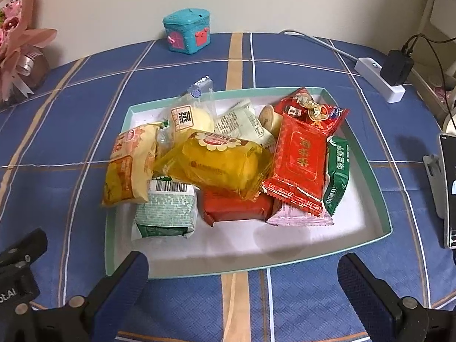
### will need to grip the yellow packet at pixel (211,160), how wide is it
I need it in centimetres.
5.1 centimetres.

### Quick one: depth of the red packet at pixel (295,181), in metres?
0.196 metres.

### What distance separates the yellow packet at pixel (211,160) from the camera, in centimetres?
19.2 centimetres.

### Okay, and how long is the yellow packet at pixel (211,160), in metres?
0.094 metres.

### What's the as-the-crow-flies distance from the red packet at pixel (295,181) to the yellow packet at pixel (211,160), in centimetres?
7.5 centimetres.

